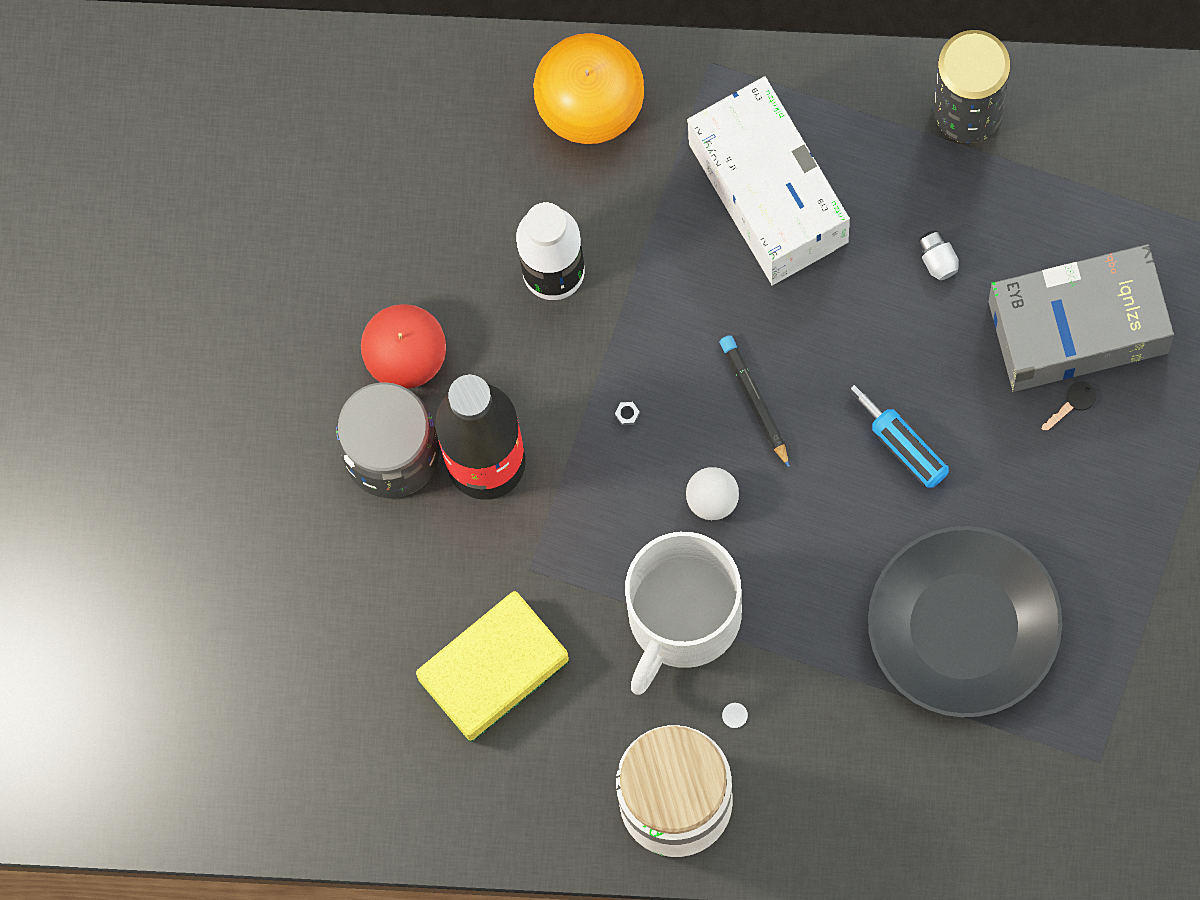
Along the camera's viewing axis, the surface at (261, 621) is 4.11 m out.
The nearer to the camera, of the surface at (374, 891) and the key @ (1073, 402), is the key @ (1073, 402).
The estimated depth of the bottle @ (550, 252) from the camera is 4.03 m.
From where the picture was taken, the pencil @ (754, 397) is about 4.12 m away.
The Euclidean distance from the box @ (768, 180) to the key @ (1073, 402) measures 0.29 m.
